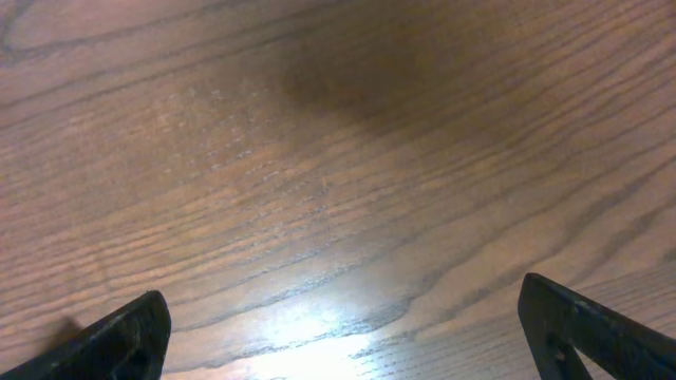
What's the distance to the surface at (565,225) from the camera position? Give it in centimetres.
The depth is 19 centimetres.
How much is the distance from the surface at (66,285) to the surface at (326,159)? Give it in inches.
Straight line: 7 inches.
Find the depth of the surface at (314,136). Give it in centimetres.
Around 20 centimetres.
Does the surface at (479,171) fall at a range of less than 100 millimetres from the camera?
no
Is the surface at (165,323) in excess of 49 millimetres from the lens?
yes
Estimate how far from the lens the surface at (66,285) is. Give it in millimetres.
Looks like 210 millimetres.
